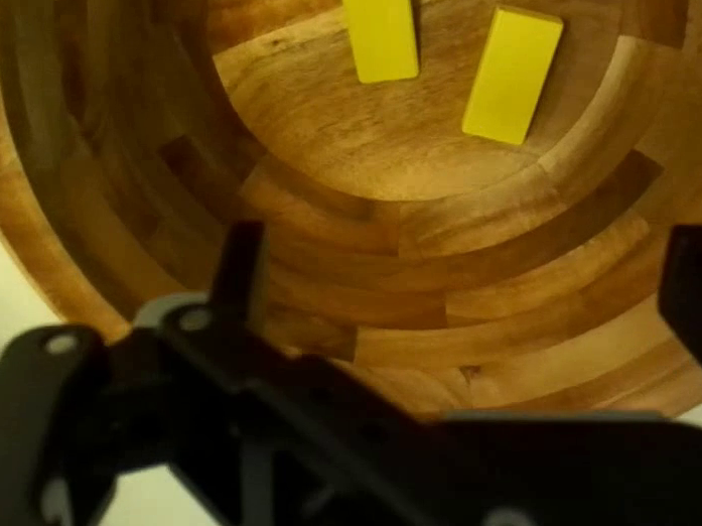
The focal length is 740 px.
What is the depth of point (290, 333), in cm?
32.3
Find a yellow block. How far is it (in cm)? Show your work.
Pixel: (526, 30)
Edges: (493, 139), (532, 12)
Size in the image = sqrt((532 - 493)**2 + (139 - 12)**2) = 133 px
Physical size ~ 6.1 cm
Distance = focal length * physical size / size in the image = 740 * 6.1 / 133 = 33.9 cm
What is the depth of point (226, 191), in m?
0.36
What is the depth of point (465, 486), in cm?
7.3
